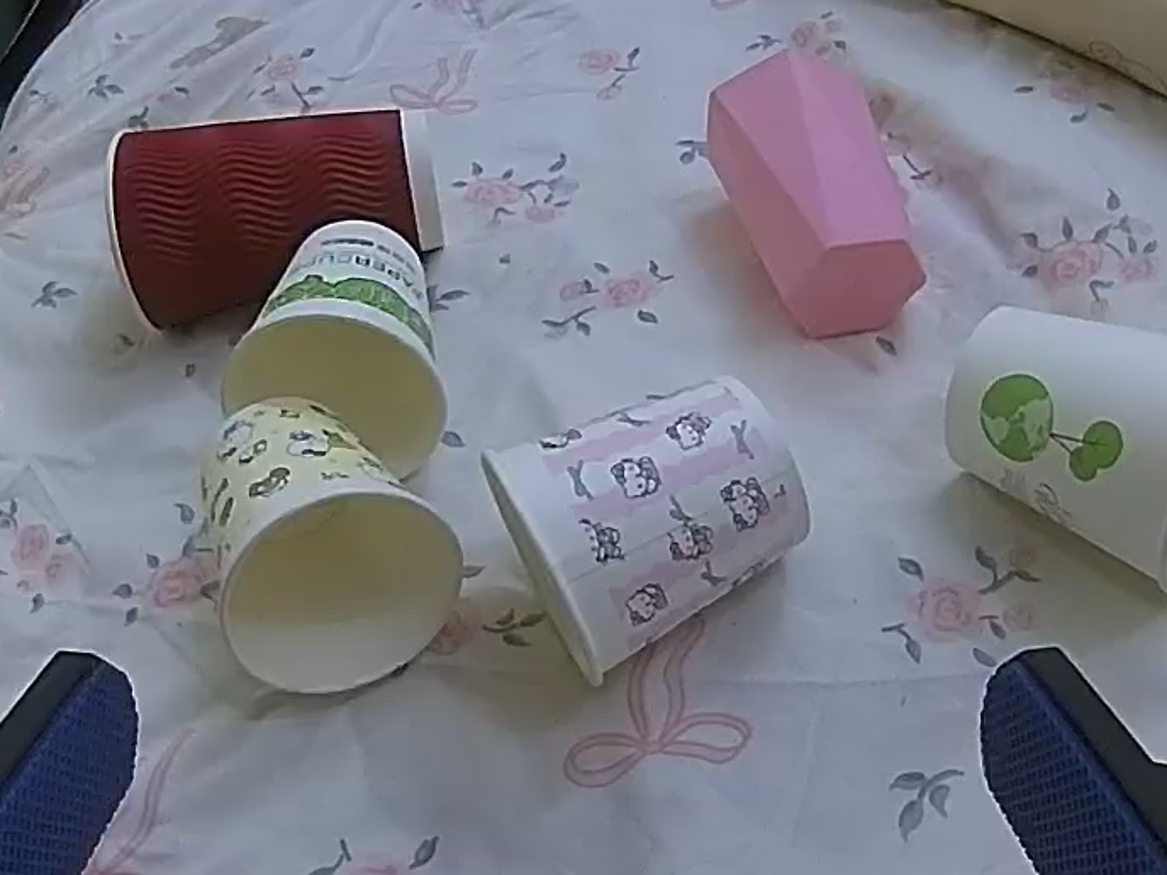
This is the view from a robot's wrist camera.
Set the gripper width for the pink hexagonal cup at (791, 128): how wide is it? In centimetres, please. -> 5.7
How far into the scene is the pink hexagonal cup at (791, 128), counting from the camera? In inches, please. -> 14.2
